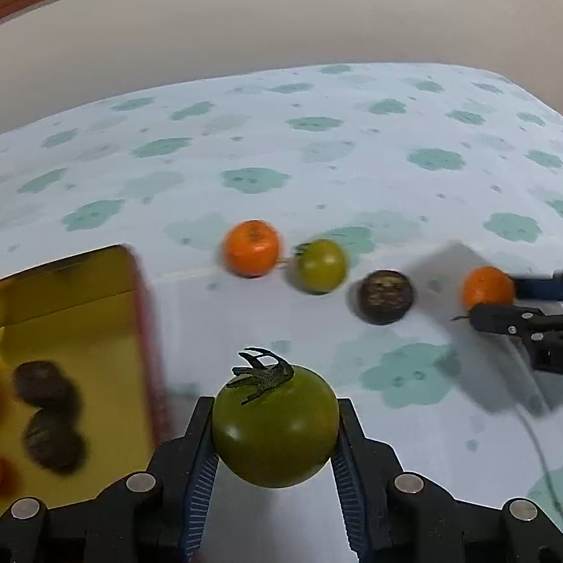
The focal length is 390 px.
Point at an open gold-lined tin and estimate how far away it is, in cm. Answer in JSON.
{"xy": [30, 284], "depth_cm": 24.3}
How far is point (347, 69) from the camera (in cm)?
57.6
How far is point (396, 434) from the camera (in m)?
0.210
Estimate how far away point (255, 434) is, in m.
0.097
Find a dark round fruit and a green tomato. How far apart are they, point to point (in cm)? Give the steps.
Dark round fruit: at (387, 297), depth ≈ 24.5 cm
Green tomato: at (274, 430), depth ≈ 9.7 cm
Difference across the image ≈ 8.3 cm
Depth difference = 24.5 − 9.7 = 14.8 cm
Distance = √(difference across the image² + depth difference²) = √(8.3² + 14.8²) = 17.0 cm
